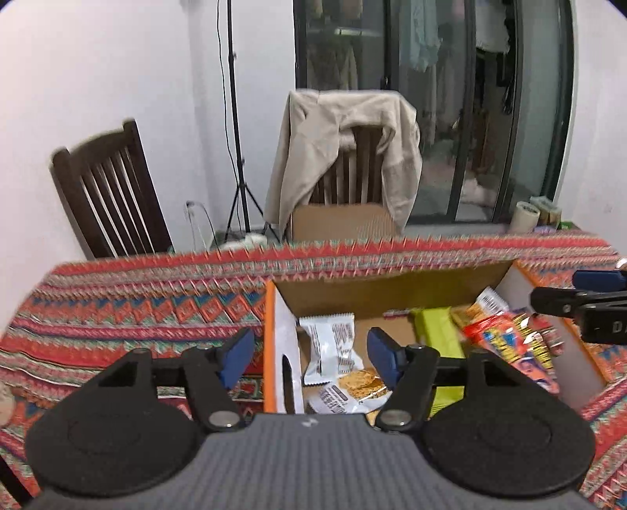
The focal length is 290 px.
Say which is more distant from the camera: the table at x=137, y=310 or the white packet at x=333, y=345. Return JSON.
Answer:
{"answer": "table"}
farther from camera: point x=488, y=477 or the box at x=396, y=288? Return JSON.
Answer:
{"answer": "box at x=396, y=288"}
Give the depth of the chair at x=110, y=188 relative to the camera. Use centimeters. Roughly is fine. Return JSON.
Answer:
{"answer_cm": 66}
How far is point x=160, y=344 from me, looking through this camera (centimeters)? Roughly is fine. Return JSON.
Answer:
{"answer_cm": 32}
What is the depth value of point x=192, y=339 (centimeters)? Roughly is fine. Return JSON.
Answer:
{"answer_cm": 33}
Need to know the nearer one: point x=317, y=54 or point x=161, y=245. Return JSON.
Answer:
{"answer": "point x=161, y=245"}
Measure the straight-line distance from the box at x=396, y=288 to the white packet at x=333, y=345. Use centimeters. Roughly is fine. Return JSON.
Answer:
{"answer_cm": 10}
